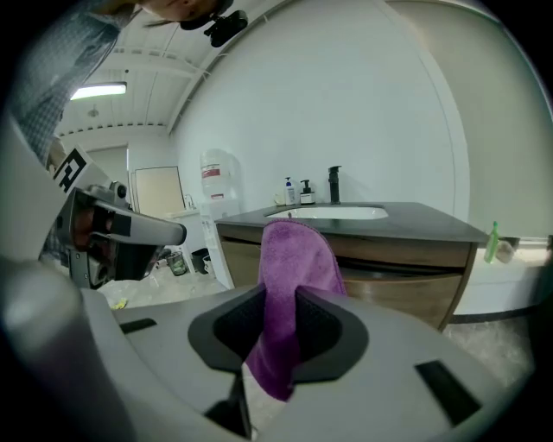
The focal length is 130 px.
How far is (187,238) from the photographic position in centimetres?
150.3

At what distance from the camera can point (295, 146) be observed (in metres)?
0.762

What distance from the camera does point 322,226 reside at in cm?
28.5

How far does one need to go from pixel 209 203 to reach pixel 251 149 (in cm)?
57.6

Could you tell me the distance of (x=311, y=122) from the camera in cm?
65.9

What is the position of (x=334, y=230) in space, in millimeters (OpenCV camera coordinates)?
(117, 19, 256)

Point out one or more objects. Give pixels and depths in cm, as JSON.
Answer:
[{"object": "black tap", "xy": [333, 184], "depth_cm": 60.3}, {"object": "purple cloth", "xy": [290, 285], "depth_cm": 9.7}]

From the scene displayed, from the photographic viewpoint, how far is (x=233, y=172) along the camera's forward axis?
1187 millimetres

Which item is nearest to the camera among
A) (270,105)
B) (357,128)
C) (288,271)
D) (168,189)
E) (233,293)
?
(233,293)

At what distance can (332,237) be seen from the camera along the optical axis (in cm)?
26.6

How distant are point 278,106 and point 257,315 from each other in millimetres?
1109

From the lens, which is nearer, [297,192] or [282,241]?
[282,241]

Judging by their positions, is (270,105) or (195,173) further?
(195,173)

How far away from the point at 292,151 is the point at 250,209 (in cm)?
61.4

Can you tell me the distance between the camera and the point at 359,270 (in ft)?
0.862

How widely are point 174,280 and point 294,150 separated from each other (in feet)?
6.759

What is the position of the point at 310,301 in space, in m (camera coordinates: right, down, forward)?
(0.021, 0.052, 0.076)

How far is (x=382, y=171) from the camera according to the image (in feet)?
1.699
